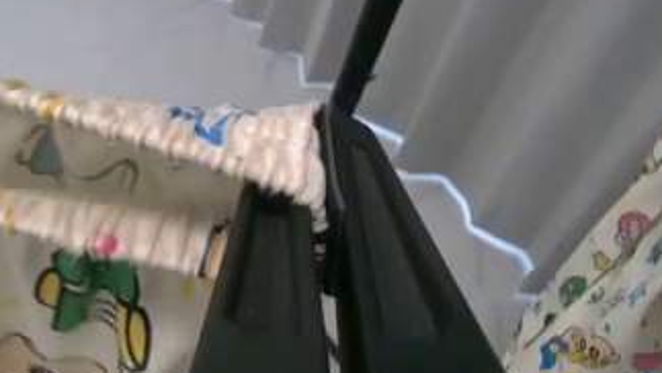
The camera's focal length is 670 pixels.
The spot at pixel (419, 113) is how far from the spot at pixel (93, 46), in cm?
approximately 84.6 cm
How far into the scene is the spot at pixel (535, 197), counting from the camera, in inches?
approximately 57.8 in
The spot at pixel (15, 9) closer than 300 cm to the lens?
yes
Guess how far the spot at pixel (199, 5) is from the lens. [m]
approximately 1.892 m
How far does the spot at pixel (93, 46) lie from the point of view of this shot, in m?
approximately 1.648 m
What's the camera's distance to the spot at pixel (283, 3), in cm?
approximately 173.5 cm
